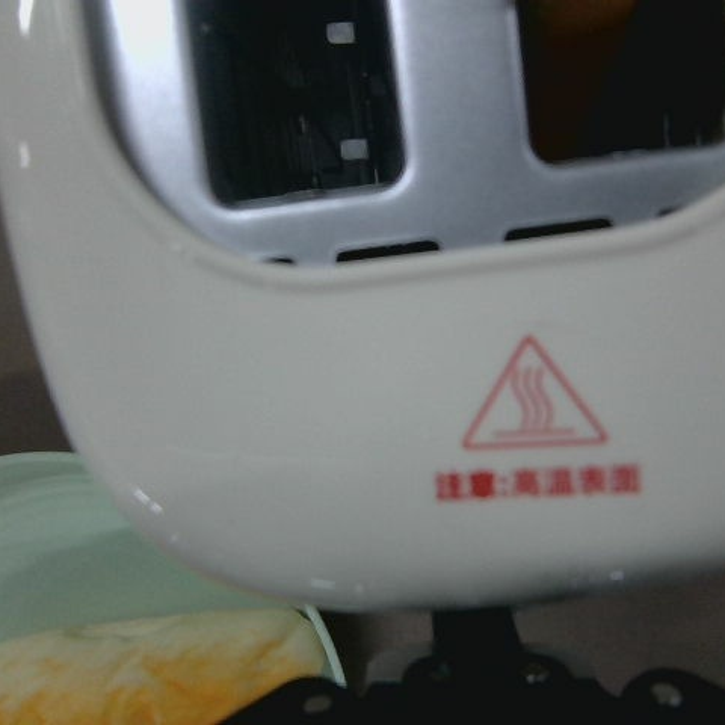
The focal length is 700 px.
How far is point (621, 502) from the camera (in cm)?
8.8
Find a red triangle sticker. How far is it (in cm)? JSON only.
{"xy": [533, 408], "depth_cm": 8.7}
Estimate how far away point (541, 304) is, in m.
0.087
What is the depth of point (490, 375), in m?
0.087
